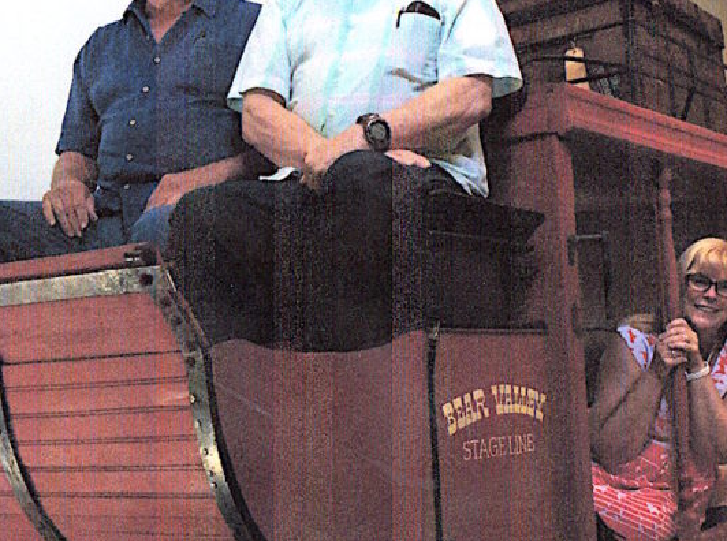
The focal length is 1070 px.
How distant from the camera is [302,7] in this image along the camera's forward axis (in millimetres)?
1170

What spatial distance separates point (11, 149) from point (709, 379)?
1.07 meters

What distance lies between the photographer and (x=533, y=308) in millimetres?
1197

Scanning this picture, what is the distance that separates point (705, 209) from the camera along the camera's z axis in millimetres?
1594

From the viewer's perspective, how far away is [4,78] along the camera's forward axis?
5.38 ft

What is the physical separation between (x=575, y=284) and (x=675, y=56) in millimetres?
616

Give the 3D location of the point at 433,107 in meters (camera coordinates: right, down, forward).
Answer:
(0.07, -0.16, 1.08)

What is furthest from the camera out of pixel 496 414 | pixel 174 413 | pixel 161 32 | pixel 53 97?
pixel 53 97

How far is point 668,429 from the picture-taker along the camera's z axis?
4.35ft

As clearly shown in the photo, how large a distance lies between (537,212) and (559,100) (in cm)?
13

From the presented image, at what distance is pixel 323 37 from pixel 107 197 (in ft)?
1.20

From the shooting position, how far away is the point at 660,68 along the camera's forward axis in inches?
62.8

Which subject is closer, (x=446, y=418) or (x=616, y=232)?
(x=446, y=418)

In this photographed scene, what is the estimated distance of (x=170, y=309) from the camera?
0.85m

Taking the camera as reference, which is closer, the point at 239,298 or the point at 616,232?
the point at 239,298

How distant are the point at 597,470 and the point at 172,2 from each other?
76 cm

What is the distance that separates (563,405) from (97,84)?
709 millimetres

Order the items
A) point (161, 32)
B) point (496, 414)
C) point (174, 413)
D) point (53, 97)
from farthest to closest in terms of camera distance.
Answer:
point (53, 97)
point (161, 32)
point (496, 414)
point (174, 413)

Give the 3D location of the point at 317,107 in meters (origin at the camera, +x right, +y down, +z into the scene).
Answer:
(-0.05, -0.17, 1.14)

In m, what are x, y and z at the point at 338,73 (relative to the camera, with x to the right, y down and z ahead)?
(-0.03, -0.21, 1.13)

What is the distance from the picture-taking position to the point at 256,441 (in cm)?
94

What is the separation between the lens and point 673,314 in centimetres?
136
